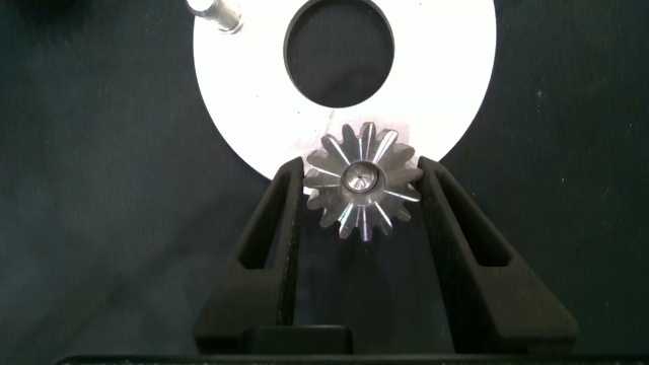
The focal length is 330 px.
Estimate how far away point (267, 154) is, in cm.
16.7
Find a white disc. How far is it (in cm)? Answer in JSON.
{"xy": [271, 123], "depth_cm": 16.3}
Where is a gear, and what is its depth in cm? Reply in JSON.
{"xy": [361, 175], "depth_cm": 11.6}
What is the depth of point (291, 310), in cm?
8.5
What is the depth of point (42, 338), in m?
0.21
